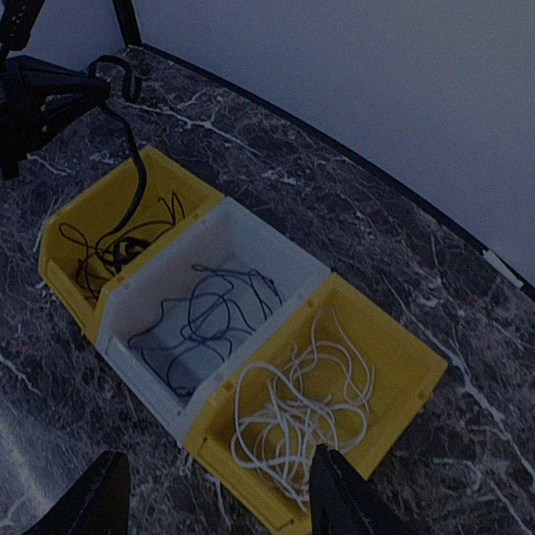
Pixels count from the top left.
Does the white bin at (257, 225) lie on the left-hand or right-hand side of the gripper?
right
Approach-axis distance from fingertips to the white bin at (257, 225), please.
25.9 centimetres
